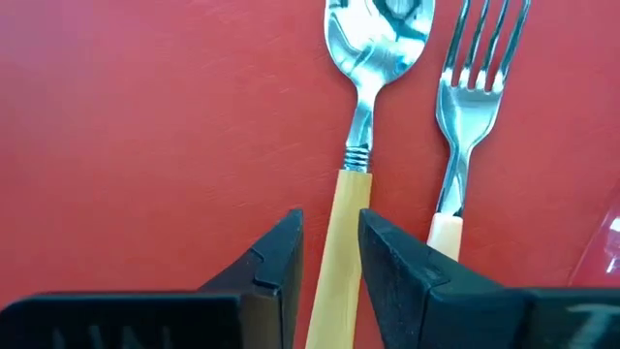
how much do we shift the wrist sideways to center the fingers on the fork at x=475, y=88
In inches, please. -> right 2.2 inches
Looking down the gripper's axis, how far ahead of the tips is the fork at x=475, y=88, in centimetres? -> 3.7 centimetres
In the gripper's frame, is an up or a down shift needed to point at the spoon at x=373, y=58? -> up
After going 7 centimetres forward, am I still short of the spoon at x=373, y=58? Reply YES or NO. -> NO
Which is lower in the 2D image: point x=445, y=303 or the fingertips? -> point x=445, y=303
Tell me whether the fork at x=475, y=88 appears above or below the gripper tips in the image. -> above
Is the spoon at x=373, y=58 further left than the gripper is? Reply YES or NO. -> NO
